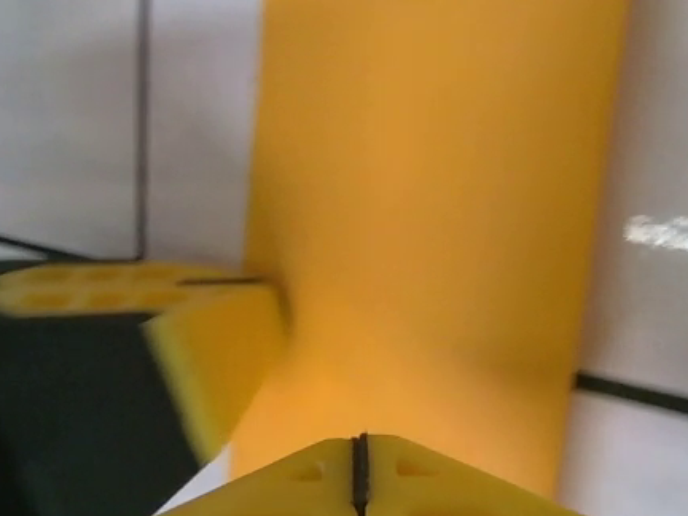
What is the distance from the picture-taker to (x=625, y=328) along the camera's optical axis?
113mm

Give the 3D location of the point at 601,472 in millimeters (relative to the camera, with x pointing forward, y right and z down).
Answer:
(118, 48, 40)

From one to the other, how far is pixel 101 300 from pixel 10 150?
5.32 inches

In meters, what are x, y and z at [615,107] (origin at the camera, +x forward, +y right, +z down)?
(0.109, 0.048, -0.026)

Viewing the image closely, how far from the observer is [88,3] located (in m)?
0.198

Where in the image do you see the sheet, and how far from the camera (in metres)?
(453, 123), 0.128 metres

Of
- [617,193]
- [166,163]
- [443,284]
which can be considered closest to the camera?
[617,193]

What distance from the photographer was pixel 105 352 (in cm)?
12.1

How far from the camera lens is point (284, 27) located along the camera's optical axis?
5.95 inches

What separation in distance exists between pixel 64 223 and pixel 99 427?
0.378 feet

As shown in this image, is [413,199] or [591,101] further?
[413,199]

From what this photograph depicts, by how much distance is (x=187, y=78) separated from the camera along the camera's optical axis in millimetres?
174

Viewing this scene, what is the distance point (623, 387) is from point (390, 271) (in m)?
0.052

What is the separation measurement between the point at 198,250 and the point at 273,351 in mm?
42

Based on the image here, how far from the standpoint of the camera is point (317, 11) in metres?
0.145

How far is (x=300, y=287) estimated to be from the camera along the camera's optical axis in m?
0.157

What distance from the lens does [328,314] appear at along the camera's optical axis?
15.2cm

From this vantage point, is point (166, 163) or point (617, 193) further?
point (166, 163)
